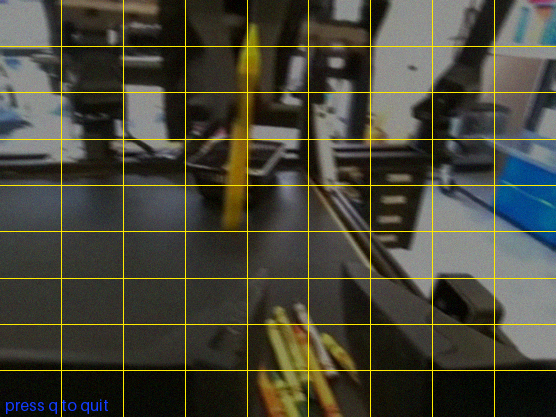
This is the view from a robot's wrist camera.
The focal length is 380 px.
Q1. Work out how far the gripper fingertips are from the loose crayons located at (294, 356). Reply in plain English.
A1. Estimated at 19.1 cm.

